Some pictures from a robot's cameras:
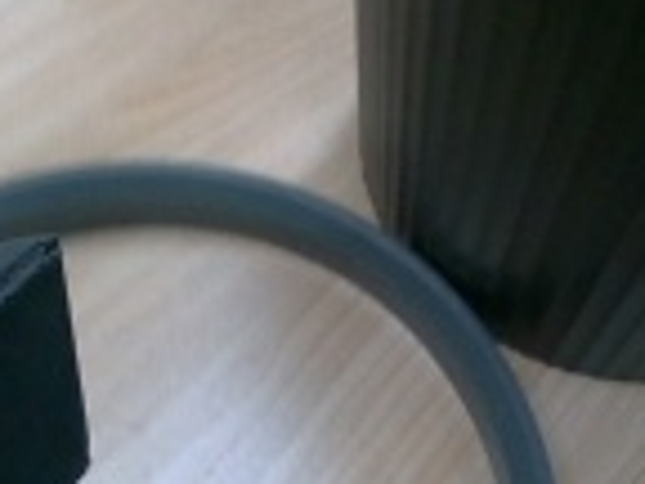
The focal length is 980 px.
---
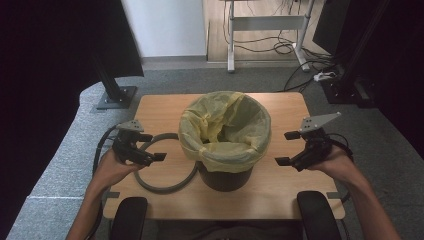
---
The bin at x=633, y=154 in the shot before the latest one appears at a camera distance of 21.5 centimeters.
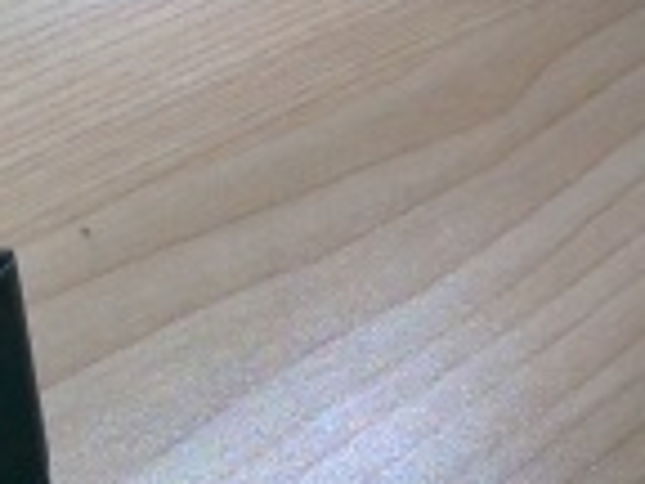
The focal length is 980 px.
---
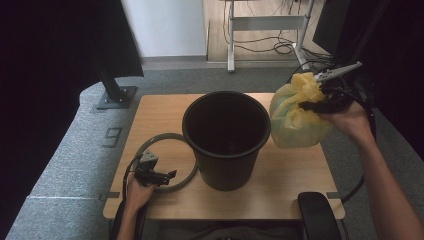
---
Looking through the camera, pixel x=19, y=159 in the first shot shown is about 36.4 centimeters away.
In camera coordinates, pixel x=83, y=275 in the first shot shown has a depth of 33.9 centimeters.
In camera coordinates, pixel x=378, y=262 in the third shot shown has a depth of 15.9 centimeters.
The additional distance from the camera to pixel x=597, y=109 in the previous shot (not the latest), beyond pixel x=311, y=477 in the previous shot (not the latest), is 3.6 centimeters.
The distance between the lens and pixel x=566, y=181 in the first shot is 23.7 centimeters.
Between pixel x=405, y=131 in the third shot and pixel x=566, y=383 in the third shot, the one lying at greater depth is pixel x=405, y=131 in the third shot.
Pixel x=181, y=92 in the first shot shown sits 37.9 centimeters from the camera.
